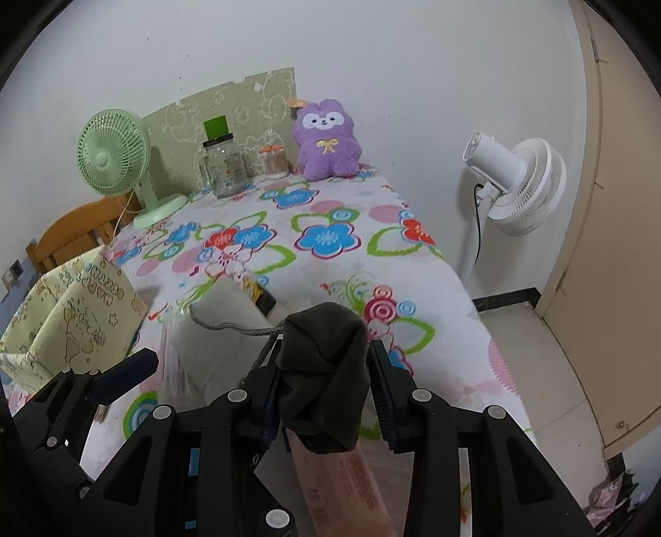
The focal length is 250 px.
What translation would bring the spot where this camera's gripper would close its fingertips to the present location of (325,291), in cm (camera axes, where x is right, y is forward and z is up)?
(-0.4, 11.1, 2.9)

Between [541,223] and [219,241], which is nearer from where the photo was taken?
[219,241]

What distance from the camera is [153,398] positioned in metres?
0.162

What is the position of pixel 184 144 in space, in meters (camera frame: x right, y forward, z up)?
(-0.403, 0.551, 0.388)

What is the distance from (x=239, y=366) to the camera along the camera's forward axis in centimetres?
13.4

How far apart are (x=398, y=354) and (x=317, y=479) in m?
0.105

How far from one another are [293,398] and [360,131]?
0.666 m

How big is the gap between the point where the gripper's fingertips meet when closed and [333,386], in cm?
5.0

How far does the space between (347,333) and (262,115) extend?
2.160ft

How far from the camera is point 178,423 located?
0.063 meters

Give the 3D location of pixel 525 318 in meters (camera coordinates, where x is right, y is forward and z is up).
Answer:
(0.989, 0.987, -0.178)

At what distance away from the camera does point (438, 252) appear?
267mm

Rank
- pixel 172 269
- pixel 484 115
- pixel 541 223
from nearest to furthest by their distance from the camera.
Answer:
pixel 172 269
pixel 541 223
pixel 484 115

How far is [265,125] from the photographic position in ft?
1.811

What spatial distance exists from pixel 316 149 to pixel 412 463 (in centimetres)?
53.6

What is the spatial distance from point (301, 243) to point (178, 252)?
8.28 inches

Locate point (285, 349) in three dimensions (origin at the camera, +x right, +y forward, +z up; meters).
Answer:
(-0.015, 0.086, -0.023)

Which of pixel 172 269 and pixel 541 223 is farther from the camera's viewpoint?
pixel 541 223

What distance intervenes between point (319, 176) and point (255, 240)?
248 millimetres

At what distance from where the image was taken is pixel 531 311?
1009 millimetres

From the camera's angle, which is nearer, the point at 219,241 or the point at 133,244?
the point at 219,241

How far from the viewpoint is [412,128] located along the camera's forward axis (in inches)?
22.36

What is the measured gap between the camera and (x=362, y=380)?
0.081m

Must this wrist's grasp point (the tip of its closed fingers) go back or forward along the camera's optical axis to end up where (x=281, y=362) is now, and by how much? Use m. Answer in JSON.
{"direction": "back", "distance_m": 0.044}

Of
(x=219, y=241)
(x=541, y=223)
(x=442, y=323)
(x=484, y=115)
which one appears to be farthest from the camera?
(x=484, y=115)

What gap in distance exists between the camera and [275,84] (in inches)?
19.03

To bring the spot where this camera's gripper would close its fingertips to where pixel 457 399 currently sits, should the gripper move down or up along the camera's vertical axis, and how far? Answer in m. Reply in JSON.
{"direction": "down", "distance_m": 0.041}
